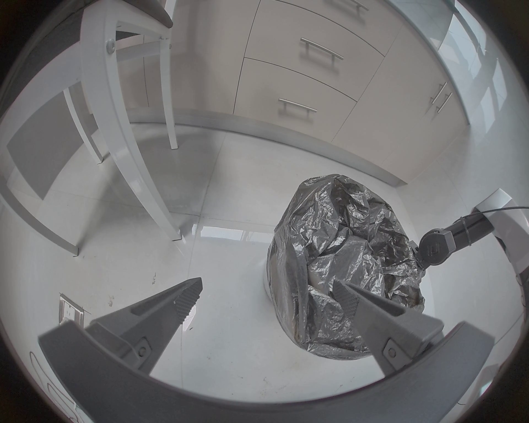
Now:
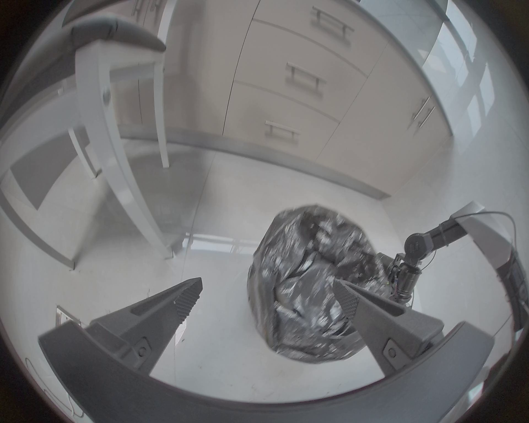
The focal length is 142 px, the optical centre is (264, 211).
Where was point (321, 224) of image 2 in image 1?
[351, 196]
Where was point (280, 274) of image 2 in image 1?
[312, 249]
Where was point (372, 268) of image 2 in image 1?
[401, 250]
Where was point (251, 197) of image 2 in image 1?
[265, 178]
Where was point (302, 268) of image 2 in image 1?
[334, 244]
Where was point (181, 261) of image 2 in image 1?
[190, 246]
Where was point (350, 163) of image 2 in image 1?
[367, 146]
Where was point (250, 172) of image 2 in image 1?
[263, 153]
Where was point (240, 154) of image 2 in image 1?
[252, 135]
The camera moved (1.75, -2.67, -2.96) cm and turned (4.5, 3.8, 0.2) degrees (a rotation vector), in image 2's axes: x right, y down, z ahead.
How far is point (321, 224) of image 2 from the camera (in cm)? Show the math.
In image 1: (351, 196)
Lens distortion: too large to triangulate
Depth by eye ≈ 22.0 cm
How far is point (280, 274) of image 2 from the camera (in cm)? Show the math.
In image 1: (312, 249)
Lens distortion: small
With the camera's turn undone = (312, 249) rotated by (-4.5, -3.8, -0.2) degrees = (303, 260)
Shift in x = 303 - 280 = 23 px
Pixels from centre = 303 - 264 = 39 px
Depth = (focal length * move right - pixels from centre * move ahead) / shift = (142 * 1.75 - 39 * (-2.96)) / 23 = (248.5 - (-115.44)) / 23 = 363.94 / 23 = 15.8 cm
